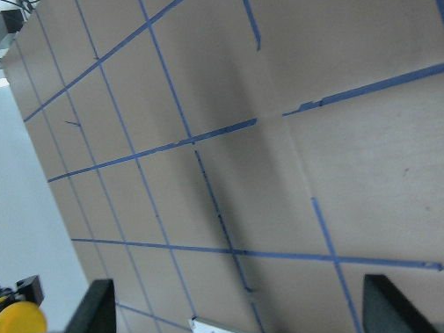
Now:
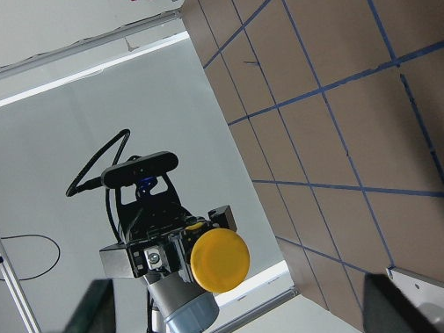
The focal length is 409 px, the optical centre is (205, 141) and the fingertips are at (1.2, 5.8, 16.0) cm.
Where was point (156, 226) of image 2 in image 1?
out of view
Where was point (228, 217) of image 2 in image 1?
[35, 288]
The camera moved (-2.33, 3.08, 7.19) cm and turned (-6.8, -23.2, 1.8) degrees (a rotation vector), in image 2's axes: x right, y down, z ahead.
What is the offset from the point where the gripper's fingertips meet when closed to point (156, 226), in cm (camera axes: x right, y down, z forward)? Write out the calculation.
Same point in image 1: out of view, so can't triangulate
Depth ≈ 41.0 cm
Right of the camera = (x - centre x) × depth / focal length = (156 - 205) × 41.0 / 409 = -4.9 cm
Down from the camera = (y - centre y) × depth / focal length = (226 - 141) × 41.0 / 409 = 8.5 cm
From the fingertips = (right, down, depth) - fingertips = (-4.9, 8.5, 41.0) - (1.2, 5.8, 16.0) = (-6.1, 2.7, 25.0) cm
Between the fingers? no
